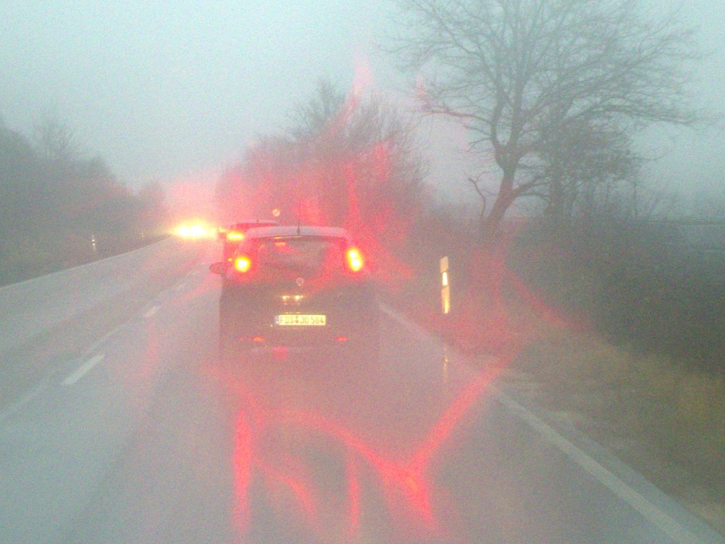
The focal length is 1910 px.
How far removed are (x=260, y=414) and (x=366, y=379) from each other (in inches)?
43.0

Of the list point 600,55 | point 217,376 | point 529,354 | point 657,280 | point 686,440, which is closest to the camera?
point 686,440

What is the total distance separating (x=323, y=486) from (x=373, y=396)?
1.00 m

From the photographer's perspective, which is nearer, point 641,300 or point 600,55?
point 641,300

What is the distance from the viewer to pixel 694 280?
2830 cm

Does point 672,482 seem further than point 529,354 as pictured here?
No

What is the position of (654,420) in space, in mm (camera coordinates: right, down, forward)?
(2149, 1082, 14075)

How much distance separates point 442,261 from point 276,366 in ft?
35.2

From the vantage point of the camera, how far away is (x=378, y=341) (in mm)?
18668

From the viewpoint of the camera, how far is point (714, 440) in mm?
13010

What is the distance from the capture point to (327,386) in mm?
18647

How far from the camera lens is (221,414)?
1858 cm

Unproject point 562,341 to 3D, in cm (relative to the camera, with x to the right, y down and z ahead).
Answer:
(236, 82, 2254)

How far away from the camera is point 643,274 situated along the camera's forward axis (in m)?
32.2

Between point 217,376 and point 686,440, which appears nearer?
point 686,440

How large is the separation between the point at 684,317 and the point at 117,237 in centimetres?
5266

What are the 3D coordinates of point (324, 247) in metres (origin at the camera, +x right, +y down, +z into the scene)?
(-0.38, -0.24, 18.87)

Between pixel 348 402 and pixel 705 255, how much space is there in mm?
14565

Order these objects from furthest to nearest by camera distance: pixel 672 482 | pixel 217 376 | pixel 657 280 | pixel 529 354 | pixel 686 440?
1. pixel 657 280
2. pixel 529 354
3. pixel 217 376
4. pixel 686 440
5. pixel 672 482

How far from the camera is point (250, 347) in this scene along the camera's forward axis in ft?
61.0

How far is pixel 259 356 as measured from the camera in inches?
735

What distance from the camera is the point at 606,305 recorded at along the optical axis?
32.3m

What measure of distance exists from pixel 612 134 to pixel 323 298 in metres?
32.9
